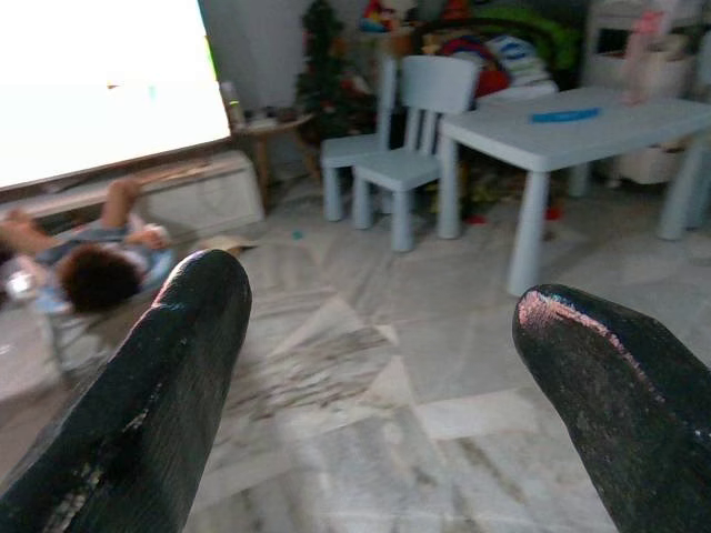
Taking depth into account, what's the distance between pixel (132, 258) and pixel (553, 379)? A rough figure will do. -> The distance is about 134cm.
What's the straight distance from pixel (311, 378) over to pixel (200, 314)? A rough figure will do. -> Roughly 119cm in a straight line.
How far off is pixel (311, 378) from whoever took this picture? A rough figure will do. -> I'd say 122cm.
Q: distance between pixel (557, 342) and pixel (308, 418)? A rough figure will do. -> approx 110cm
